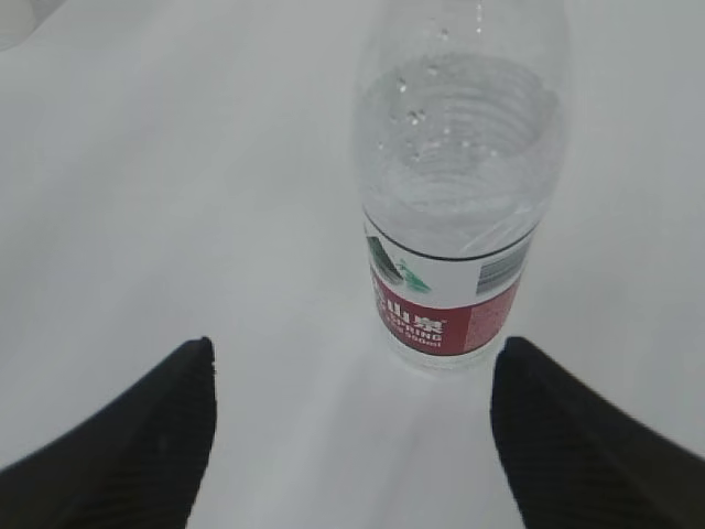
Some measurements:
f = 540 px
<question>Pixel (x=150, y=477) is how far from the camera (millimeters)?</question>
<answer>I'd estimate 82 mm.</answer>
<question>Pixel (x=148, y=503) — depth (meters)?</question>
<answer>Approximately 0.081 m.</answer>
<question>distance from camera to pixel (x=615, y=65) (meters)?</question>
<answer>Estimated at 0.367 m.</answer>
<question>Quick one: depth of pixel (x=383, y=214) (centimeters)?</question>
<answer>That's 16.4 cm.</answer>
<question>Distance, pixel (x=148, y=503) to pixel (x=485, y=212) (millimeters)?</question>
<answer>My estimate is 107 mm.</answer>
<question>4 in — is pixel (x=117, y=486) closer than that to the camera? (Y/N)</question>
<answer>Y</answer>
